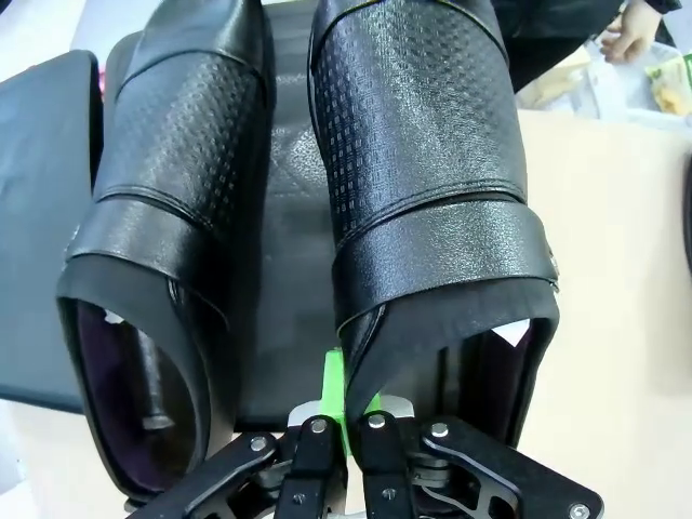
Could you work out the distance between the point at [553, 404] and the stand at pixel [290, 281]? Report lengths in millimetres. A rough figure will do. Just the number.

245

Could you work out the distance between the point at [134, 271] and the point at [380, 475]? Report lengths in millimetres. A rough figure will do. Just the number.

97

Could you work out the distance between the point at [399, 315] and the point at [49, 375]? Report lengths in millimetres. A rough figure will do. Just the number.

283

Could you work out the distance between the point at [313, 295] and the point at [393, 502]? Report lengths in millimetres. A rough figure will do. Just the number.

150

The stand at pixel [290, 281] — depth? Report lengths in millimetres. A rough figure will do. Just the number.

215

